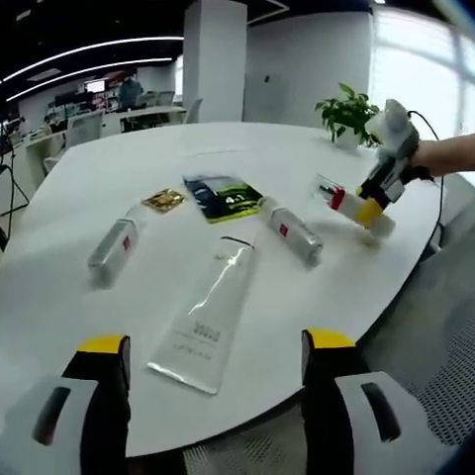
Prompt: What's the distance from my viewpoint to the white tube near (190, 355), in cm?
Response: I'd estimate 16.1 centimetres.

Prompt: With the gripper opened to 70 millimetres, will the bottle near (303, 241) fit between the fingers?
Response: Yes.

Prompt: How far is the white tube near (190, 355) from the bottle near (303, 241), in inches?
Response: ~7.4 inches

